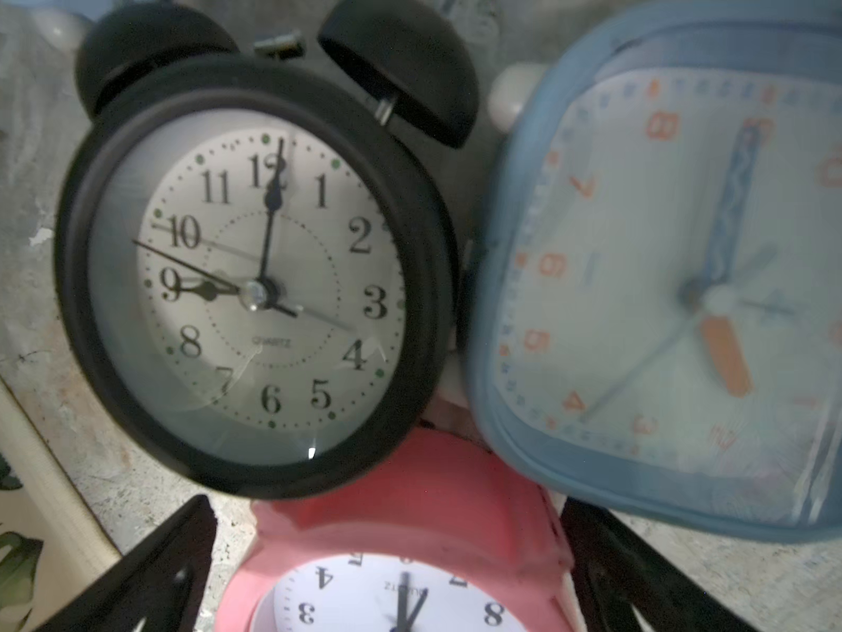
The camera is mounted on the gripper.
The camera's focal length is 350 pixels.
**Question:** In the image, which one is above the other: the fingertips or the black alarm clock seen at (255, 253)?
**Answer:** the black alarm clock seen at (255, 253)

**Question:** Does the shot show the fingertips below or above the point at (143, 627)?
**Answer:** above

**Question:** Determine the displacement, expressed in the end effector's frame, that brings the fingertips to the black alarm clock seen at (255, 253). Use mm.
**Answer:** left 27 mm, up 65 mm, forward 8 mm

